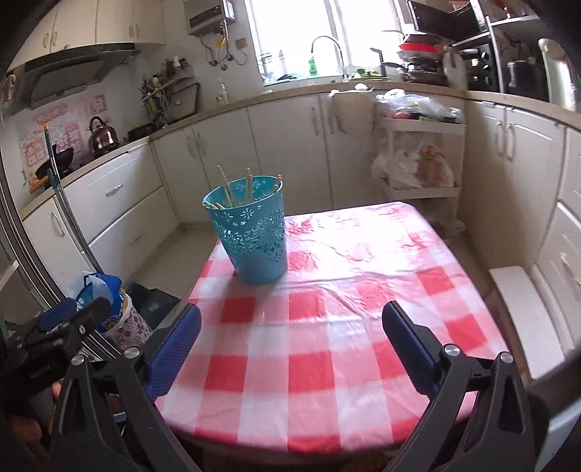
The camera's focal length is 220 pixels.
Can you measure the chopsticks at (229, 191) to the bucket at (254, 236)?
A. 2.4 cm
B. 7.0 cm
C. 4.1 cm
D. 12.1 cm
D
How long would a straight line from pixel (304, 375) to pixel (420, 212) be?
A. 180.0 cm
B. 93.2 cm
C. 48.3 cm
B
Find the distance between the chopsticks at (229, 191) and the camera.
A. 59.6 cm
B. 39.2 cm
B
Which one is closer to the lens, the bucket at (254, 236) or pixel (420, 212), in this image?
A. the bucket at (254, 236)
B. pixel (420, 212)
A
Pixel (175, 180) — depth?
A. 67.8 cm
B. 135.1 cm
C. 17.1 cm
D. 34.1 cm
B
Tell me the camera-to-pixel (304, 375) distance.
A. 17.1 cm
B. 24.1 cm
B
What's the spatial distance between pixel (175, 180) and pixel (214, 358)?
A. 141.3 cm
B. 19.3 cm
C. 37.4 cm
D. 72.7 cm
A
